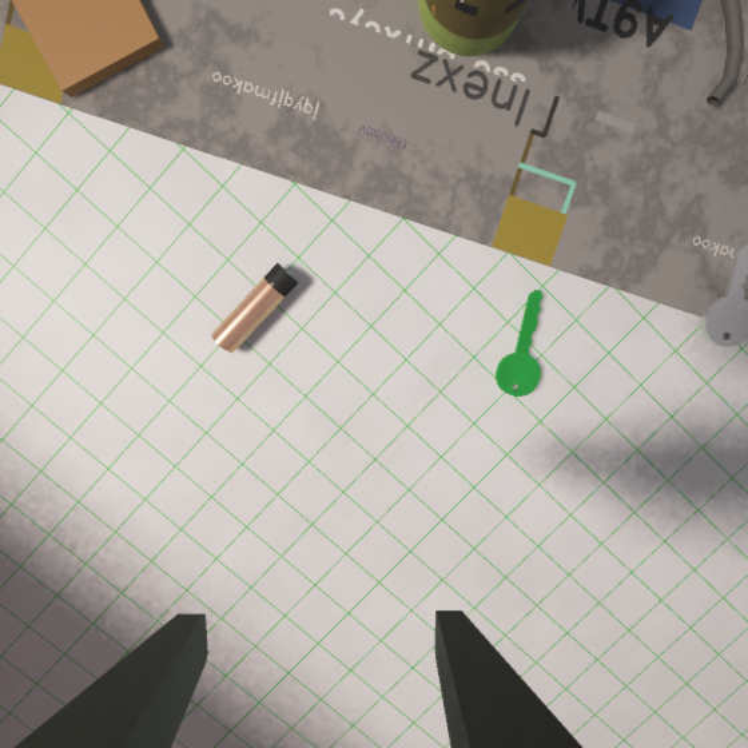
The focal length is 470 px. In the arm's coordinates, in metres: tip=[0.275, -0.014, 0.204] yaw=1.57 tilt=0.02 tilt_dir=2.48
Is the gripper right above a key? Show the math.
Key: pixel (521, 358)
Going straight down, the gripper lands at: (348, 427)
Offset right in the image ≈ 0.092 m
Offset up in the image ≈ 0.037 m
Image right, in the arm's axes = (cos(yaw), sin(yaw)) = (cos(1.57), sin(1.57)) = (0.001, 1.000)
Image up, in the arm's axes = (-sin(yaw), cos(yaw)) = (-1.000, 0.001)
Move = offset right * image right + offset up * image up = 0.092 * (0.001, 1.000) + 0.037 * (-1.000, 0.001) = (-0.037, 0.092) m
Target = tip + move = (0.275, -0.014) + (-0.037, 0.092) = (0.238, 0.078) m
Distance to move = sqrt((-0.037)^2 + 0.092^2) = 0.099 m
Lined up (within 0.02 m)? 0.099 >= 0.02, so no
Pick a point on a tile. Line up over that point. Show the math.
Tile: pixel (88, 38)
Going straight down, the gripper lands at: (348, 427)
Offset right in the image ≈ -0.117 m
Offset up in the image ≈ 0.189 m
Image right, in the arm's axes = (cos(yaw), sin(yaw)) = (cos(1.57), sin(1.57)) = (0.001, 1.000)
Image up, in the arm's axes = (-sin(yaw), cos(yaw)) = (-1.000, 0.001)
Move = offset right * image right + offset up * image up = -0.117 * (0.001, 1.000) + 0.189 * (-1.000, 0.001) = (-0.189, -0.117) m
Target = tip + move = (0.275, -0.014) + (-0.189, -0.117) = (0.086, -0.131) m
Distance to move = sqrt((-0.189)^2 + (-0.117)^2) = 0.222 m
Lined up already (within 0.02 m)? 0.222 >= 0.02, so no
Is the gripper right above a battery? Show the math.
Battery: pixel (254, 309)
Going straight down, the gripper lands at: (348, 427)
Offset right in the image ≈ -0.045 m
Offset up in the image ≈ 0.064 m
Image right, in the arm's axes = (cos(yaw), sin(yaw)) = (cos(1.57), sin(1.57)) = (0.001, 1.000)
Image up, in the arm's axes = (-sin(yaw), cos(yaw)) = (-1.000, 0.001)
Move = offset right * image right + offset up * image up = -0.045 * (0.001, 1.000) + 0.064 * (-1.000, 0.001) = (-0.064, -0.045) m
Target = tip + move = (0.275, -0.014) + (-0.064, -0.045) = (0.211, -0.059) m
Distance to move = sqrt((-0.064)^2 + (-0.045)^2) = 0.078 m
Lined up (within 0.02 m)? 0.078 >= 0.02, so no
